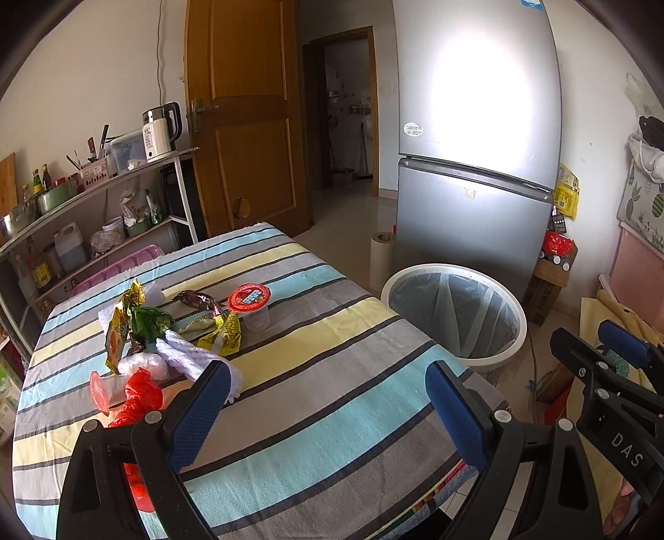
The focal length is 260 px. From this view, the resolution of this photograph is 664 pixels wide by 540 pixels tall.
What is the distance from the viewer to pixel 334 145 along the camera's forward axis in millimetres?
2978

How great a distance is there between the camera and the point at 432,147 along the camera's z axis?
1.972 ft

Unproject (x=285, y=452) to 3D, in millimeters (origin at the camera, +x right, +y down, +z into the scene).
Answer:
(-33, 121, 162)

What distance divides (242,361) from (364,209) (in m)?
2.169

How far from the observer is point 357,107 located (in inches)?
116.96

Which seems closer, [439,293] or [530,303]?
[439,293]

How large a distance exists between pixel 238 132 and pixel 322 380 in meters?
1.364

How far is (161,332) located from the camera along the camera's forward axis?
25.8cm

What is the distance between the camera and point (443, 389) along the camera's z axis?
0.090 m

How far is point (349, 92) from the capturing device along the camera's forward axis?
2790mm

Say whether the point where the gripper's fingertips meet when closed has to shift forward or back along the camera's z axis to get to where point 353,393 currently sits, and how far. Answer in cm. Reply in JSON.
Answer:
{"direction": "forward", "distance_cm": 7.3}

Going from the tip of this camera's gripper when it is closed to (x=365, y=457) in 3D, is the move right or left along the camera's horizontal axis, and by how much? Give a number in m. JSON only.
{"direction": "right", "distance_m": 0.026}

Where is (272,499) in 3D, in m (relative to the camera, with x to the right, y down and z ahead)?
(-0.039, 0.144, 0.130)

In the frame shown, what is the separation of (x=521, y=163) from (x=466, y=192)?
0.625 feet

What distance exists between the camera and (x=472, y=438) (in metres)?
0.062

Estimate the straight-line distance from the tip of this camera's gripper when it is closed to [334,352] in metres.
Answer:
0.117

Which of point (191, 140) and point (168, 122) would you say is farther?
point (191, 140)

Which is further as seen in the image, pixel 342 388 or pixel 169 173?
pixel 169 173

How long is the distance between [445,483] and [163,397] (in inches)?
10.10

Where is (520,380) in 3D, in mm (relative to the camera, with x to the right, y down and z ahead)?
(690, 324, 686)

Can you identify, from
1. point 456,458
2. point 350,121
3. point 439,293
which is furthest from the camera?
point 350,121

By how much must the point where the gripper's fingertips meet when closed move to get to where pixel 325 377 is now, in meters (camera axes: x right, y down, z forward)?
(-0.003, 0.043, 0.089)

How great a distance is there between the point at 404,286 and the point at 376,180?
2.415 metres

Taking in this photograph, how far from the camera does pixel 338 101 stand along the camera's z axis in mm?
2764

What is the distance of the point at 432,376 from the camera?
0.102 m

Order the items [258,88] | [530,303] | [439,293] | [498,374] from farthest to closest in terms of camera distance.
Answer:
1. [258,88]
2. [530,303]
3. [439,293]
4. [498,374]

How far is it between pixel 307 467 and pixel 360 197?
2.688 m
